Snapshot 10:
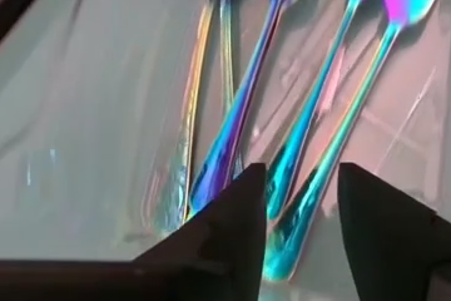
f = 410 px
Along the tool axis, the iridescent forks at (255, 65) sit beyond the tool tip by 11.4 cm.
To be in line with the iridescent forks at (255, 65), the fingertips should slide 1.4 cm left.
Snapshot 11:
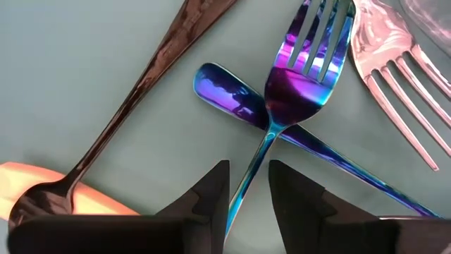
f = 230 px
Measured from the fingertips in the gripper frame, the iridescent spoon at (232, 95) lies 0.8 cm left, 3.6 cm up and 0.1 cm back.
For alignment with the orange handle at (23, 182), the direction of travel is left.
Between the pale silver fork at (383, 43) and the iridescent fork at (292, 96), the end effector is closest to the iridescent fork.
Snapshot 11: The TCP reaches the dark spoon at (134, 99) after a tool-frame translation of 5.4 cm left, 3.2 cm up and 0.7 cm forward.
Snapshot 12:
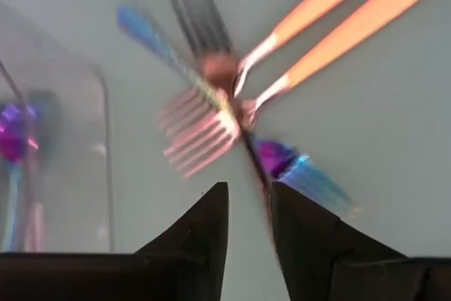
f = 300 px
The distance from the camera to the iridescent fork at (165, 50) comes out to 20.6 cm.
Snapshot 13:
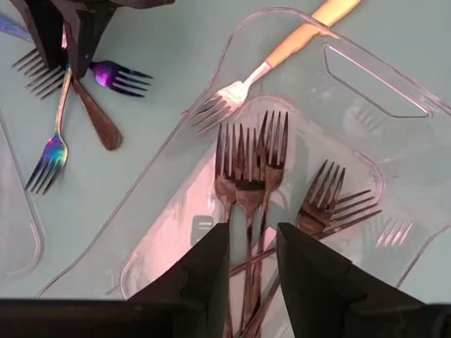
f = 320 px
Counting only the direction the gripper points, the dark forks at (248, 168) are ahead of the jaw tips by 16.6 cm.
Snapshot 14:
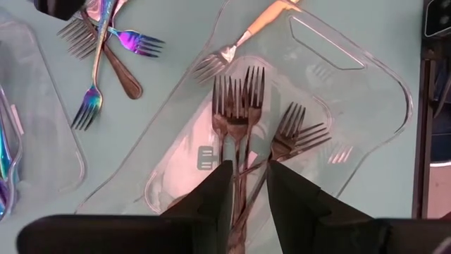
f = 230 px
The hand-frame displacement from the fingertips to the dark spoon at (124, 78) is 14.0 cm left, 1.9 cm up and 19.2 cm forward.
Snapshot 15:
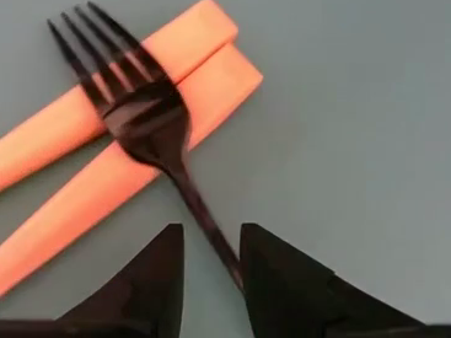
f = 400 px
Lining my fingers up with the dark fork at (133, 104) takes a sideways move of 2.3 cm left.
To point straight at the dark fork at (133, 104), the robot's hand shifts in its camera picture up.
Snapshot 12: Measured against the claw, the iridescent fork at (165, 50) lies left.
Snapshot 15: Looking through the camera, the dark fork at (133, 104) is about 12.4 cm away.
